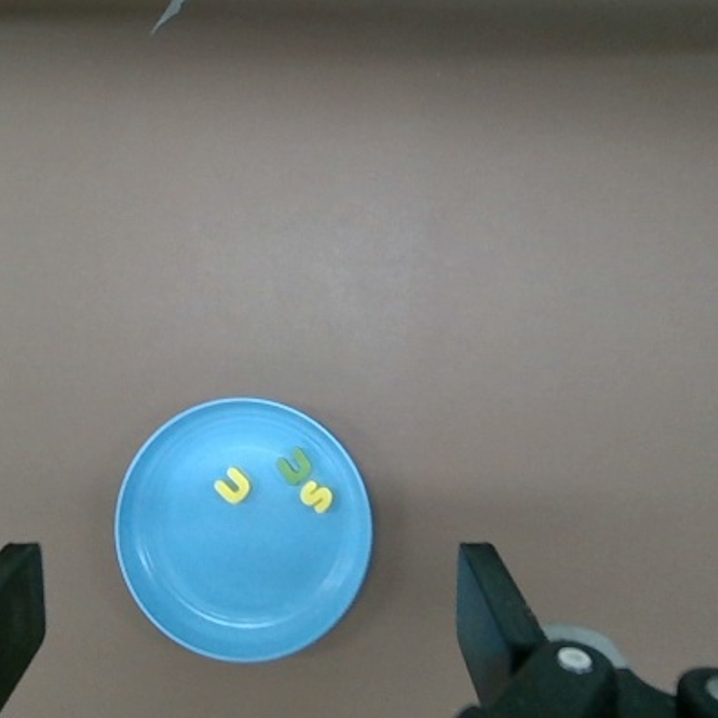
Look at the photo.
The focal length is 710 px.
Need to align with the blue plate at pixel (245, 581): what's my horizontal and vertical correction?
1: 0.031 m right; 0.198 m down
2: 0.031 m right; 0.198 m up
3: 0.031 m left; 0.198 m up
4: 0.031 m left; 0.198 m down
4: 0.031 m left; 0.198 m down
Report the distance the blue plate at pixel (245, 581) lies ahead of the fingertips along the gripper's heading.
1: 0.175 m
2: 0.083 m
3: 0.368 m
3: 0.368 m
